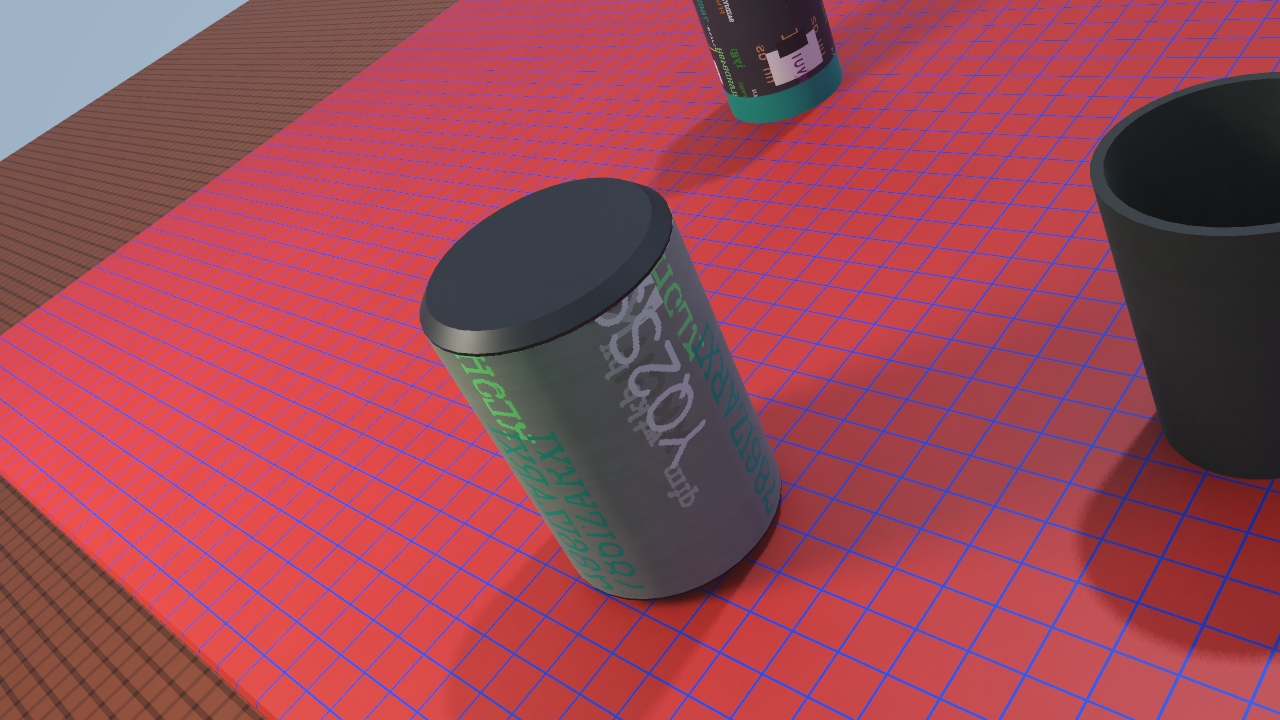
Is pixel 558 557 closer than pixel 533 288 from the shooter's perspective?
No

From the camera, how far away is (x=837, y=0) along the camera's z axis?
606 millimetres

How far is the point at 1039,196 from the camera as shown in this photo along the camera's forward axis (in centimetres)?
40.0

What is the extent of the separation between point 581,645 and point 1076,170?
25.9cm

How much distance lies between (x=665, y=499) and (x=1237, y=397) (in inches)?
5.74

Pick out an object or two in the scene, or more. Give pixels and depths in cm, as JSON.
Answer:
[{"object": "can", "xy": [607, 385], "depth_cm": 26.5}]

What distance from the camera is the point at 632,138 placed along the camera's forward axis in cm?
56.9

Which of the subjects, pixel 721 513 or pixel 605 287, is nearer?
pixel 605 287

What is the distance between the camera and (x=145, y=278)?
680 millimetres

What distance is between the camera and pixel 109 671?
1456mm

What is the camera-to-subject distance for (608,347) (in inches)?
10.20

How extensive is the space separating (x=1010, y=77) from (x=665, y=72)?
8.50 inches

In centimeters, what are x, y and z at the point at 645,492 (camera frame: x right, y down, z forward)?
(0.2, 3.6, 28.7)

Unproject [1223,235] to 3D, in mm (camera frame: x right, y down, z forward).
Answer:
(123, -26, 221)

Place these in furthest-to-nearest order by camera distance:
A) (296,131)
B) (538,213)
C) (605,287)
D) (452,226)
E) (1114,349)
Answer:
(296,131), (452,226), (1114,349), (538,213), (605,287)

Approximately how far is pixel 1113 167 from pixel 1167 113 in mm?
21

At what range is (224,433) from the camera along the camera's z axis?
0.493 metres

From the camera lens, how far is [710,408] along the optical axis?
28.8 cm
